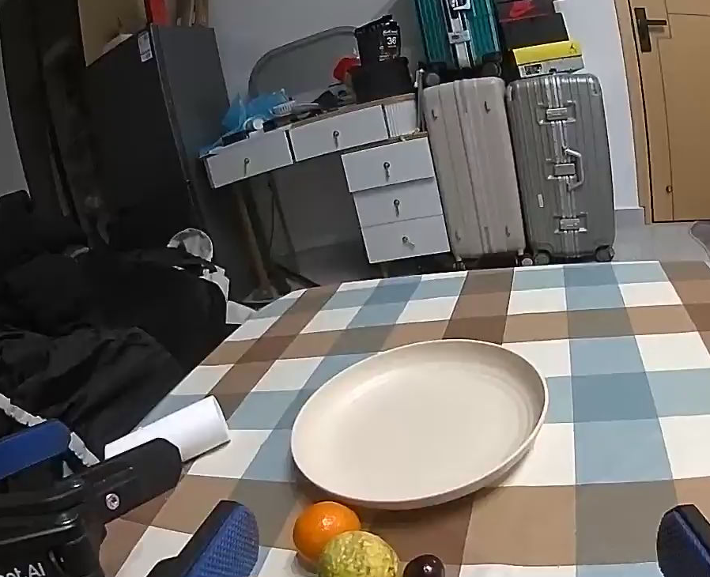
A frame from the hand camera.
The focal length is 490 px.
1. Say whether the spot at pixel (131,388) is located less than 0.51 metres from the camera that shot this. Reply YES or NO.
NO
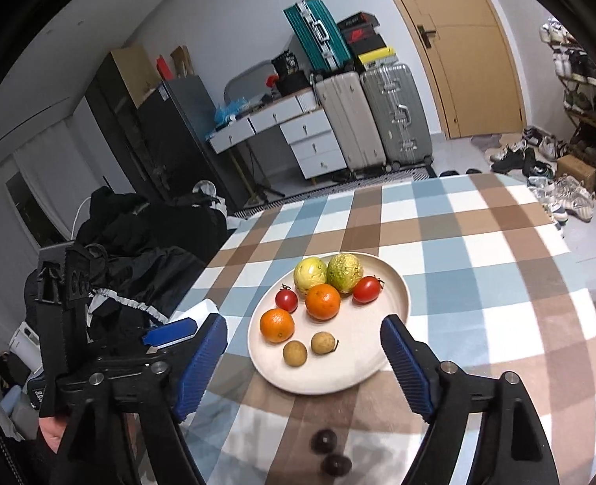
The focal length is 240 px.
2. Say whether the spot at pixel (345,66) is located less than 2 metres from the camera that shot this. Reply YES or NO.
YES
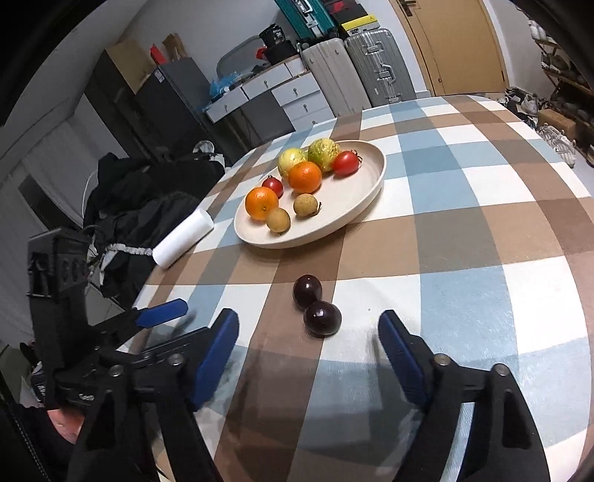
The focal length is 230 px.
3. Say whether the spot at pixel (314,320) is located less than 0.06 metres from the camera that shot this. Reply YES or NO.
NO
